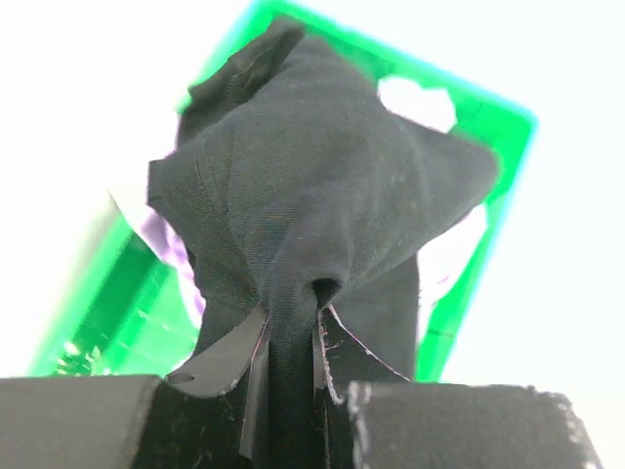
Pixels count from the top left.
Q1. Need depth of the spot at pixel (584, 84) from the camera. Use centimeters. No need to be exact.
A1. It's roughly 36 centimeters from the lens.

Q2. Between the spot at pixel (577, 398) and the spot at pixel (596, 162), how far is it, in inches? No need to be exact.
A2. About 8 inches apart.

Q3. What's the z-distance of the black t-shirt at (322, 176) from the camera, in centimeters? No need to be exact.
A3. Around 14 centimeters.

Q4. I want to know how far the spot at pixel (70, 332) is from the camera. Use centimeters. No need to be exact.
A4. It's roughly 25 centimeters from the lens.

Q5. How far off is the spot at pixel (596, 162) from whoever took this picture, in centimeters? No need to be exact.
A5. Maybe 34 centimeters.

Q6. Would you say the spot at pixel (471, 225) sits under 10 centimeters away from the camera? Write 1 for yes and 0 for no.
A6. 0

